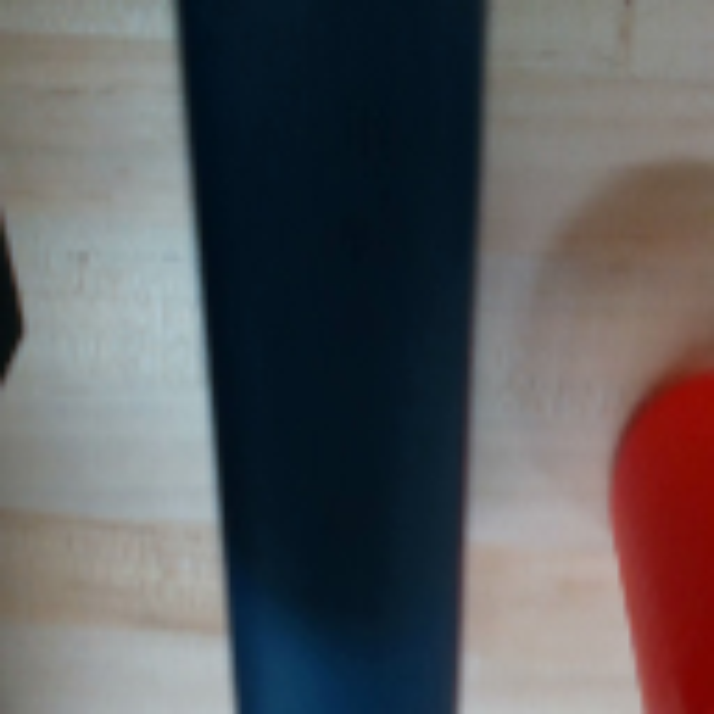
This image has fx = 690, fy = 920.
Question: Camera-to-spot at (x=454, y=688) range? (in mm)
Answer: 228

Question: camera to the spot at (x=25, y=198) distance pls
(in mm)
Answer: 177

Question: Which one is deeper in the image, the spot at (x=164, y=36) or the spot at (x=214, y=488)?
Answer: spot at (x=214, y=488)

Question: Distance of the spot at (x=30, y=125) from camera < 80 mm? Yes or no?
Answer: No

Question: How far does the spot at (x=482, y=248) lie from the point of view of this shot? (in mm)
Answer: 180

